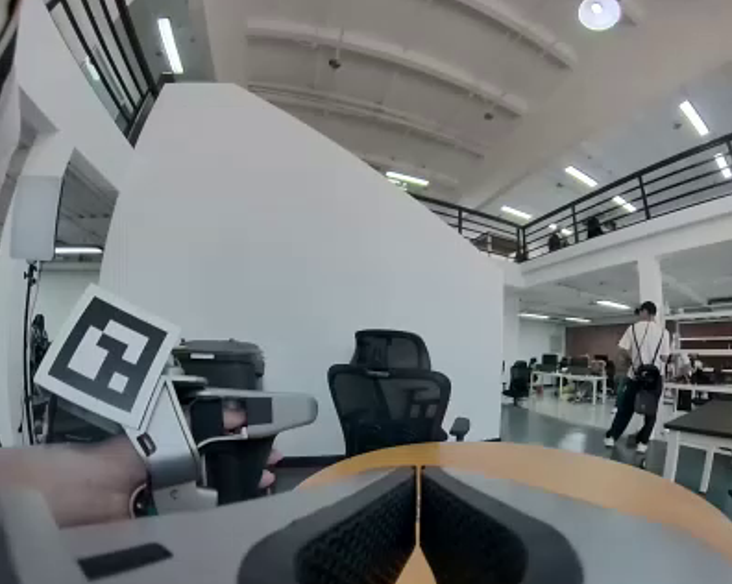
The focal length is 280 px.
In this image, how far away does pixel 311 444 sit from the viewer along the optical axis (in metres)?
2.099

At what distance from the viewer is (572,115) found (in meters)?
3.606

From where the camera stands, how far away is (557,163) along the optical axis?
452.2 centimetres

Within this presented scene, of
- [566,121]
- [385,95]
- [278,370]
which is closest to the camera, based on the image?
[278,370]

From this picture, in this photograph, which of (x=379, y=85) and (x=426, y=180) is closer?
(x=379, y=85)

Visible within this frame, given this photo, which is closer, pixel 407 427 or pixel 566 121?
pixel 407 427

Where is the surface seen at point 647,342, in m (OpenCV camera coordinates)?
(3.139, 0.505, 2.136)

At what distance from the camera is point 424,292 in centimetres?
259.2

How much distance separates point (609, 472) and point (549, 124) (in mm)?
5668

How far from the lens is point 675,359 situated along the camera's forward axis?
2112 millimetres

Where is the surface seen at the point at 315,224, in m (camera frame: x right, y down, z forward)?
(-0.444, -0.580, 2.438)

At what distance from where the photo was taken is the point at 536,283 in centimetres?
429.3

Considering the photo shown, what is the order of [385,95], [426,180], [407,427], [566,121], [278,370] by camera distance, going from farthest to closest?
[426,180] > [385,95] > [566,121] > [278,370] > [407,427]

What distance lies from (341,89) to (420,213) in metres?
3.668

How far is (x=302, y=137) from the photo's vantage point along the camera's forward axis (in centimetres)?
255.5

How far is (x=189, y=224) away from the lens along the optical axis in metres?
2.157

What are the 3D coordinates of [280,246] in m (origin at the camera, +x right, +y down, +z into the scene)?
(-0.708, -0.373, 2.322)

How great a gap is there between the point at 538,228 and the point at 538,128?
1.952 m

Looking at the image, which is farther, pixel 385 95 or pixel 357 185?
pixel 385 95

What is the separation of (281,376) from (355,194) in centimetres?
170.9

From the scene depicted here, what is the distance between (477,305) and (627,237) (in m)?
2.359

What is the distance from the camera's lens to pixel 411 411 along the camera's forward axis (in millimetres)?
1027

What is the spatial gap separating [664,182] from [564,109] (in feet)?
7.169
